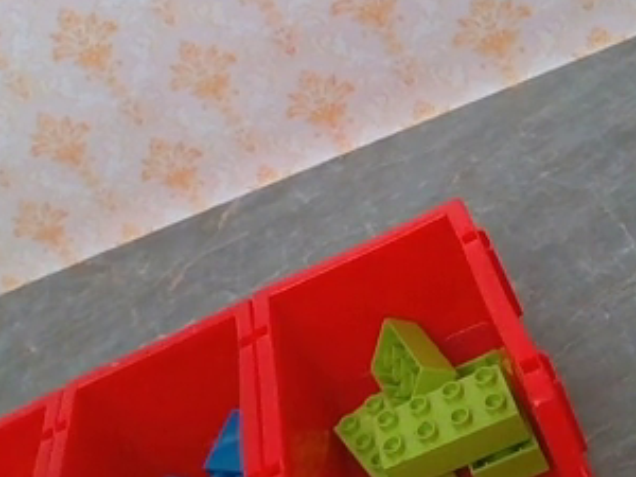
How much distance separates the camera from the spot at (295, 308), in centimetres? around 43.0 cm
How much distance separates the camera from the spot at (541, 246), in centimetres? around 47.8 cm
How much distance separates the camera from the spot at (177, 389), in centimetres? around 45.0 cm
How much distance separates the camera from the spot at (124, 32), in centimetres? around 64.3 cm
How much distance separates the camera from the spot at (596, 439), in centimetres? around 36.8 cm
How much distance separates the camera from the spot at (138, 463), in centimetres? around 46.7 cm
